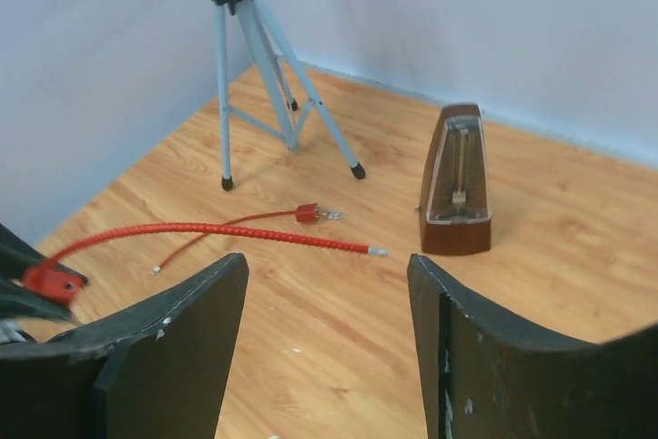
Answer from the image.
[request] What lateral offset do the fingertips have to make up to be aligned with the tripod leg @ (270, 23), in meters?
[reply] Left 0.081 meters
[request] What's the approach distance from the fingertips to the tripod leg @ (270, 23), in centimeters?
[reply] Approximately 42.0 centimeters
